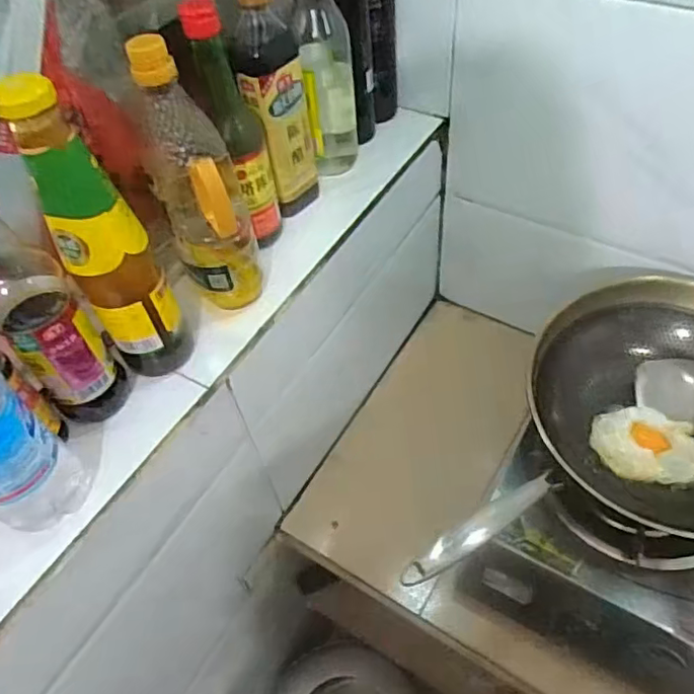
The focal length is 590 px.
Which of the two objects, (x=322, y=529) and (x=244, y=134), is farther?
(x=322, y=529)

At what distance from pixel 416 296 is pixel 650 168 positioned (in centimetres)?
38.7

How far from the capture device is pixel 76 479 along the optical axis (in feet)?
1.582

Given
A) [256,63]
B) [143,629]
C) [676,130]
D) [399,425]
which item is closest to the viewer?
[256,63]

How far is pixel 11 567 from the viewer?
450 millimetres

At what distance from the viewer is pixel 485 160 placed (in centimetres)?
85.0

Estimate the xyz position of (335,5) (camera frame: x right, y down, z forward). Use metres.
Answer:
(-0.011, -0.354, 0.622)

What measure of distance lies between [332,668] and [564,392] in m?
0.736

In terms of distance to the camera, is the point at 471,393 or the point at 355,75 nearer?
the point at 355,75

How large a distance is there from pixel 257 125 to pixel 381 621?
0.859 meters

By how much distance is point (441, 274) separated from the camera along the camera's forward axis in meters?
1.014

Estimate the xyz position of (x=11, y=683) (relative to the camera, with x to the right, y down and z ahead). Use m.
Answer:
(-0.267, 0.268, 0.470)

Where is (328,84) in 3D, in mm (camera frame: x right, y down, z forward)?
(-21, -310, 708)

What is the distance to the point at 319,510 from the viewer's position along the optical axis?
0.840m

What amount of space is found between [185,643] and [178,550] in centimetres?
15.4

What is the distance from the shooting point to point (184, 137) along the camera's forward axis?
47.0 cm

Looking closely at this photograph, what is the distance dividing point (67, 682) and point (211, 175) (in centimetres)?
46.8

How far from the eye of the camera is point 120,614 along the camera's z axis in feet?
1.899

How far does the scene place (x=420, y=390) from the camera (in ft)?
3.083

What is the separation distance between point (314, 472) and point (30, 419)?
19.39 inches

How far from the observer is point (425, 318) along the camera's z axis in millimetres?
1021

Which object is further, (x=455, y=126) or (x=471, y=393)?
(x=471, y=393)

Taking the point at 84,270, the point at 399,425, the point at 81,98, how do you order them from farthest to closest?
the point at 399,425 → the point at 81,98 → the point at 84,270
